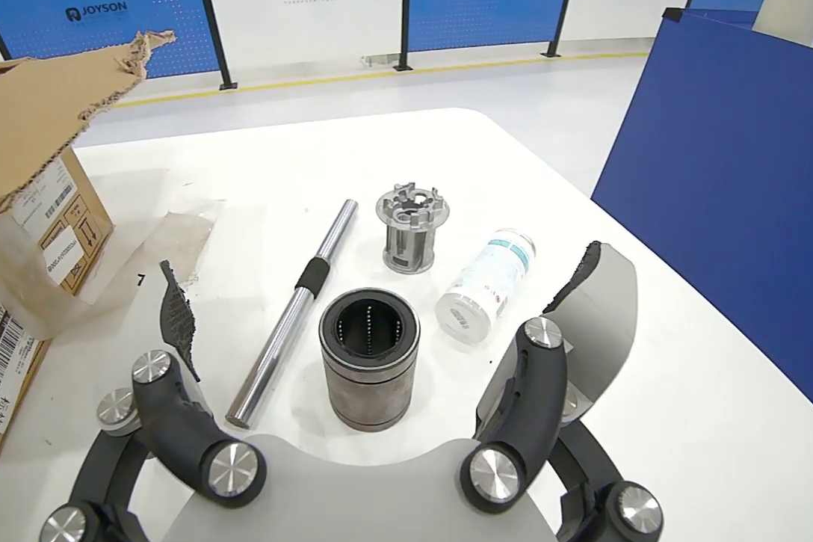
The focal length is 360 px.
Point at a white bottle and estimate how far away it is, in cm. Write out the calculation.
Position in the image: (487, 286)
Endpoints: (463, 269), (510, 300)
Size in the image = sqrt((510 - 463)^2 + (300 - 269)^2) = 56 px
Physical size ≈ 3.7 cm
Distance from the camera = focal length * physical size / size in the image = 360 * 3.7 / 56 = 23.8 cm
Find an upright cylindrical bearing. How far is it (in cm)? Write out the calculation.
Position in the image: (368, 367)
Endpoints: (322, 353), (416, 366)
Size in the image = sqrt((416 - 322)^2 + (366 - 353)^2) = 95 px
Physical size ≈ 4.5 cm
Distance from the camera = focal length * physical size / size in the image = 360 * 4.5 / 95 = 17.1 cm
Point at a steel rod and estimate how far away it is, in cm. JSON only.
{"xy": [296, 311], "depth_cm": 25.7}
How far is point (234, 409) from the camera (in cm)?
20.5
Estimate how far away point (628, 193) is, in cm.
64.1
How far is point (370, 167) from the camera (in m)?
0.436
